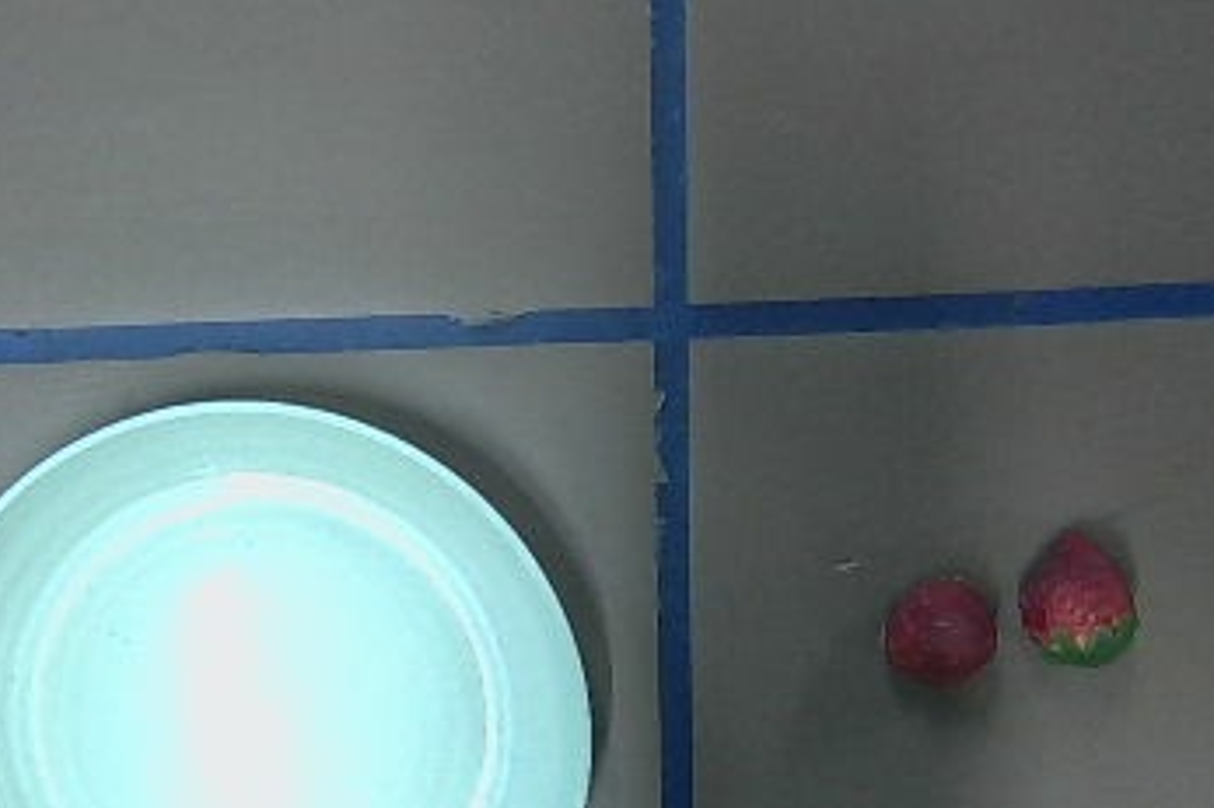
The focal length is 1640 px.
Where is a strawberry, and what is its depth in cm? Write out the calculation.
Location: (1079, 599)
Edges: (1035, 564), (1122, 651)
Apparent span = √((1122 - 1035)² + (651 - 564)²) = 123 px
Actual span ≈ 3.4 cm
Distance from the camera = focal length · actual span / apparent span = 1640 · 3.4 / 123 = 45.3 cm
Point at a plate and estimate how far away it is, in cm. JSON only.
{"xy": [253, 711], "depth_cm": 48.7}
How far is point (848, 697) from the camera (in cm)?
49.0
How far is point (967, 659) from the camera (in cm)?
45.7
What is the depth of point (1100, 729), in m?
0.49
